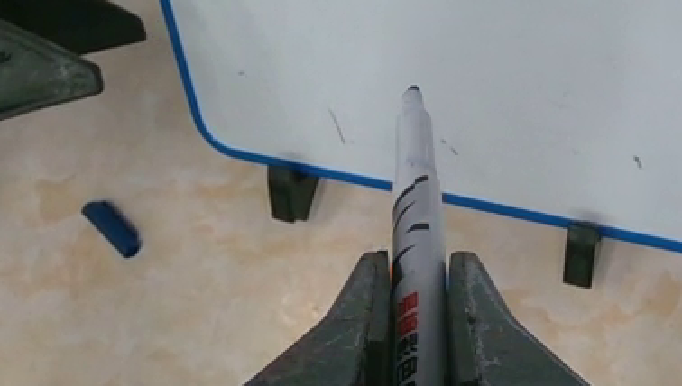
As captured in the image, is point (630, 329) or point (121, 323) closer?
point (630, 329)

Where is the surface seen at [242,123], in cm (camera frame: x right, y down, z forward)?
(-4.8, -3.6, 40.7)

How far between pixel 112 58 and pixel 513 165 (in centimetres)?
27.8

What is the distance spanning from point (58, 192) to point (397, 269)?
15.95 inches

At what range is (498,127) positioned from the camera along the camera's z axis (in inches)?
12.98

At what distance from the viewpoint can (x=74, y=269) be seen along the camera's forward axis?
1.560 feet

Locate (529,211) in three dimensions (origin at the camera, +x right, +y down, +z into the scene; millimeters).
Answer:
(86, 9, 346)

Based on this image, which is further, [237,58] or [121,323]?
[121,323]

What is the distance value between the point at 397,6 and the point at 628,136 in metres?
0.11

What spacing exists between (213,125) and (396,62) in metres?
0.12

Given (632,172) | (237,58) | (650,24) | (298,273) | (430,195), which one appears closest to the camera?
(430,195)

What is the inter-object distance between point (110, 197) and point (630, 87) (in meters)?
0.31

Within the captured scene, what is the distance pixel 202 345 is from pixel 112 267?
0.08 meters

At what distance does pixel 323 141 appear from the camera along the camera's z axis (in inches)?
15.31

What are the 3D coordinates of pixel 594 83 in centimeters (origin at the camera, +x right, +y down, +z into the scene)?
(9.9, -4.2, 29.2)

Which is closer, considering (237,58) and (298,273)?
(237,58)

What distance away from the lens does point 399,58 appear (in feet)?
1.11

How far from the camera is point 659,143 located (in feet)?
0.95

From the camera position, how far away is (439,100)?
340mm

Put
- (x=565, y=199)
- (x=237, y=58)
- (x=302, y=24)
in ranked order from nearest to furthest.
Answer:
(x=565, y=199), (x=302, y=24), (x=237, y=58)

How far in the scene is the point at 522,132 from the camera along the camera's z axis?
1.063 ft

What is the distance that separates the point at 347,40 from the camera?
0.35 m

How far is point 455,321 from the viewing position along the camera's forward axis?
0.11 m
